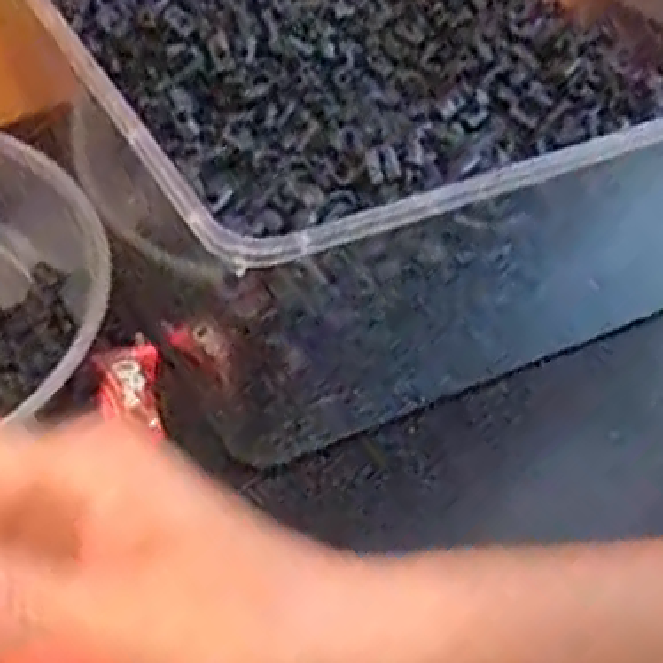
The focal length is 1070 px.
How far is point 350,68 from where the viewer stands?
54.8 cm

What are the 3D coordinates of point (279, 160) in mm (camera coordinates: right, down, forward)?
(-22, -70, 439)

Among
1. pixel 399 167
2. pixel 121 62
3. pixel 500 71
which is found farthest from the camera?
pixel 500 71

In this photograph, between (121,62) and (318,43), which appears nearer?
(121,62)

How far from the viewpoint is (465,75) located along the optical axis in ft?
1.765

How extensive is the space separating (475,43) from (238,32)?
0.405 ft

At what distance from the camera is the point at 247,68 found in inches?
19.76

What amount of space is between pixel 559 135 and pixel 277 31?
15.3 centimetres

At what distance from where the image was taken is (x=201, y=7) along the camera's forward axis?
50.1cm

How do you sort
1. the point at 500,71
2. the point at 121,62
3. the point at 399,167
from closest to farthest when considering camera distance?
the point at 399,167
the point at 121,62
the point at 500,71

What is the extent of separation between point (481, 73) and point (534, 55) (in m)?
0.028

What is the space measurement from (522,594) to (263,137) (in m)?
0.235

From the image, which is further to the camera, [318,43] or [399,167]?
[318,43]

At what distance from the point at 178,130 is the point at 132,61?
3.6 centimetres

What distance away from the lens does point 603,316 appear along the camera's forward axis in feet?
1.602

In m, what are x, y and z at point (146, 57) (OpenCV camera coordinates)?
(-0.083, -0.122, 0.480)

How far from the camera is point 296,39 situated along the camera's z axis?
0.543 metres

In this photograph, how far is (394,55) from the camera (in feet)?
1.836

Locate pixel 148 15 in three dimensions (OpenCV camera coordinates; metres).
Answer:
(-0.083, -0.143, 0.486)

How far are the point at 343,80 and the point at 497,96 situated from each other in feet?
0.257

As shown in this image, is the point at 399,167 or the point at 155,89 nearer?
the point at 399,167

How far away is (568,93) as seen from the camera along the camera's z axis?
1.670 feet

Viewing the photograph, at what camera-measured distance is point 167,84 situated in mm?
481
